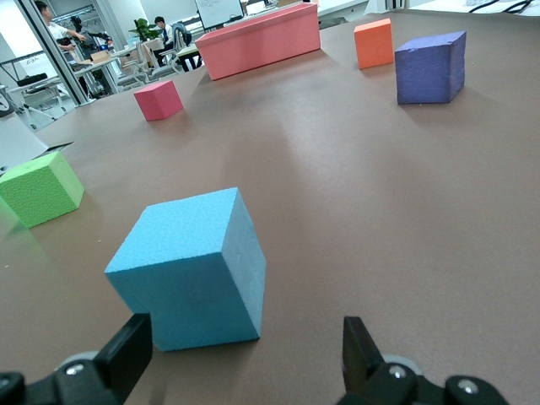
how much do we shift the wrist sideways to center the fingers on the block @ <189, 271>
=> Something like 1.1in to the left.
